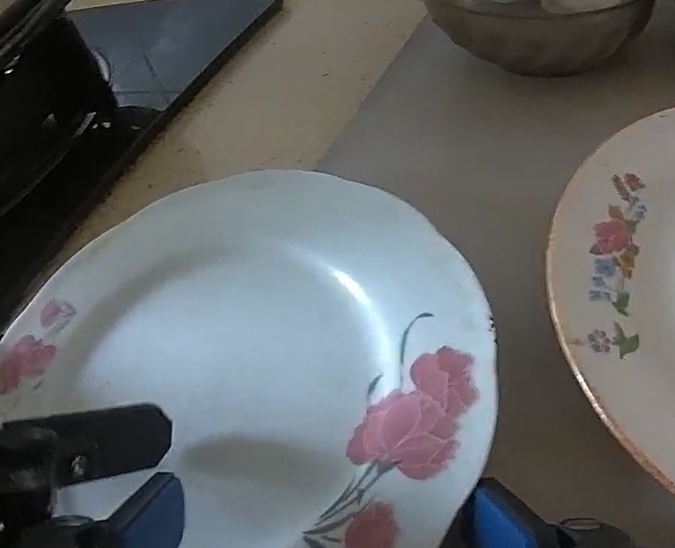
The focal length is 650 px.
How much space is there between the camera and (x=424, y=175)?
24.3cm

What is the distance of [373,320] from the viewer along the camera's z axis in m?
0.193

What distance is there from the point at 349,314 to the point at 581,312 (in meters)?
0.069

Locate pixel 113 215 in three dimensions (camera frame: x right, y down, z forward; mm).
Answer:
(-101, -27, 281)

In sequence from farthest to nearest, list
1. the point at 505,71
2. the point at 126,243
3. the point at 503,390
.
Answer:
the point at 505,71
the point at 126,243
the point at 503,390

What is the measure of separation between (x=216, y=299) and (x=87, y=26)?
1.080 ft

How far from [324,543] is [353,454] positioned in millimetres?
27

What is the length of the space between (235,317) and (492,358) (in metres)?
0.087

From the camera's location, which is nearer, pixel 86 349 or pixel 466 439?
pixel 466 439

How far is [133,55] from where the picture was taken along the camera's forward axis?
37.4 cm

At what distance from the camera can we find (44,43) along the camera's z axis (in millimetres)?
270

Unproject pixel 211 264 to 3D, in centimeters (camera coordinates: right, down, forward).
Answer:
(-4.5, -0.4, 22.8)

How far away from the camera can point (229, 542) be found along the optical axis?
0.537 ft

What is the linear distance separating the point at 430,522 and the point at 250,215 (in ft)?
0.424

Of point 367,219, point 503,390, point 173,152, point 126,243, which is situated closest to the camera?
point 503,390

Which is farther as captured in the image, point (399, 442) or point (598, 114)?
point (598, 114)

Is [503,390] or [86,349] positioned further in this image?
[86,349]

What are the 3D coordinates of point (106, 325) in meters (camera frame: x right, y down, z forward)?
(-0.083, 0.017, 0.222)

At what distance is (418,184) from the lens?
0.789 feet

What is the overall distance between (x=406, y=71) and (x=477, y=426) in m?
0.190

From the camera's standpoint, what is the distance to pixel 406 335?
183mm

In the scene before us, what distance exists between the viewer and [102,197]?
0.291m

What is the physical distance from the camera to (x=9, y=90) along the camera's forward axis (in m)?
0.267
